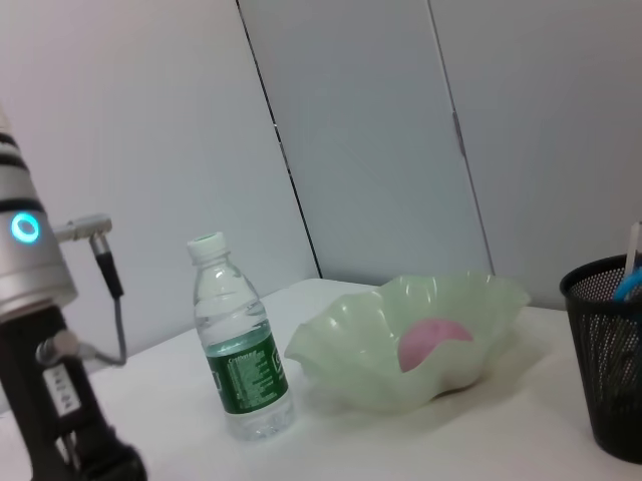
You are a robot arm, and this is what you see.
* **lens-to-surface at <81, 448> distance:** 351 mm
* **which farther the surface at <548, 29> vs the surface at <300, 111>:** The surface at <300, 111>
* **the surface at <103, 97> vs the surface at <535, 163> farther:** The surface at <103, 97>
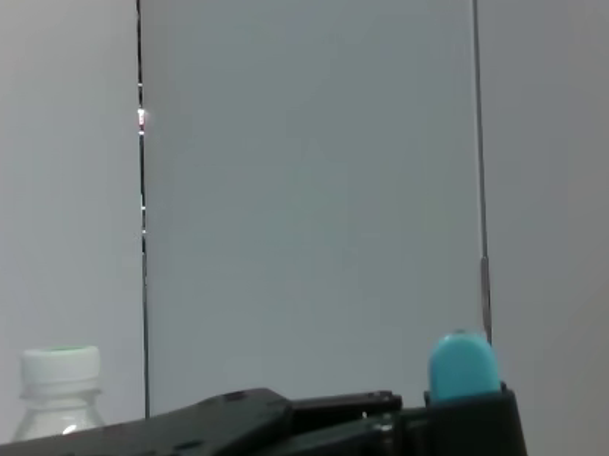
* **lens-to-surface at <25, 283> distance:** 784 mm
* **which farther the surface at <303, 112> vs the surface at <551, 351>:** The surface at <303, 112>
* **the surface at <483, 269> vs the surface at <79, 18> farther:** The surface at <79, 18>
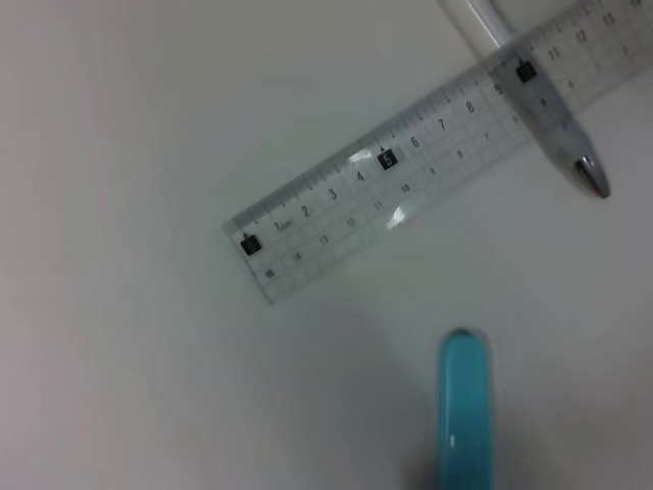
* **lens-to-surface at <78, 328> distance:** 183 mm
